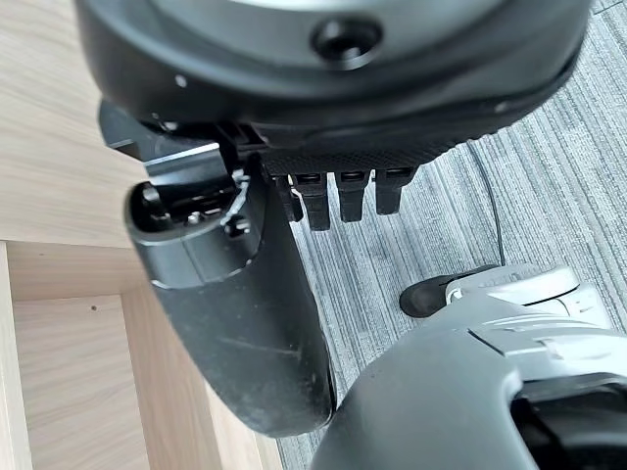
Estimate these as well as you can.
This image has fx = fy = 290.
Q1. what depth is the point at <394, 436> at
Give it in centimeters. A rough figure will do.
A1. 9 centimeters

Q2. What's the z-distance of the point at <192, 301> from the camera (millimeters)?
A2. 64 millimeters

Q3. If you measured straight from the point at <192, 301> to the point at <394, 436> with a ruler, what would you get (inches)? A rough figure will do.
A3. 3 inches

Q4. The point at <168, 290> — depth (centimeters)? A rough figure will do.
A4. 6 centimeters

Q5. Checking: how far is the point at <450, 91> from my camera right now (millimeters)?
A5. 47 millimeters

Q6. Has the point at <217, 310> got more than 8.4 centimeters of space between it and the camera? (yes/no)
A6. No

